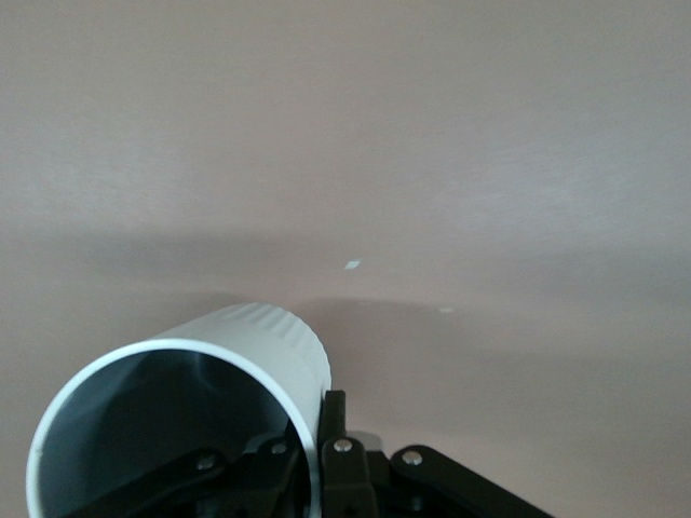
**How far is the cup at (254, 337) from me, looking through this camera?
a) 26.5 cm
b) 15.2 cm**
b

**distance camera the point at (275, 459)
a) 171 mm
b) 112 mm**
b

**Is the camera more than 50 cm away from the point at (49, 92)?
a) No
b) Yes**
a

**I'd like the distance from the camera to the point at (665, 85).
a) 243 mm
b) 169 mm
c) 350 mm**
a

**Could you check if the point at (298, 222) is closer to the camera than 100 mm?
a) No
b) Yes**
a

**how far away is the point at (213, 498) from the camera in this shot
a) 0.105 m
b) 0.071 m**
a

